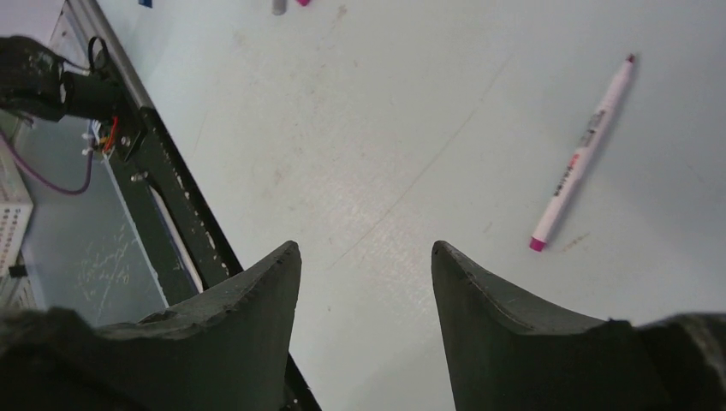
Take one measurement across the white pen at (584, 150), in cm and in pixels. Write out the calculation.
True span ≈ 13.3 cm
Edge pixels: (535, 249), (633, 56)
Span in pixels = √((633 − 535)² + (249 − 56)²) = 216 px
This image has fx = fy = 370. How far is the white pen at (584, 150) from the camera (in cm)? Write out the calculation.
Distance from the camera = focal length × true span / span in pixels = 370 × 13.3 / 216 = 22.8 cm
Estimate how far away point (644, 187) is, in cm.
22.1
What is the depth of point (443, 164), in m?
0.289
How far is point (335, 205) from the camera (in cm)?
34.4
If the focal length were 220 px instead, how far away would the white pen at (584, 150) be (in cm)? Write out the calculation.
Distance from the camera = focal length × true span / span in pixels = 220 × 13.3 / 216 = 13.5 cm
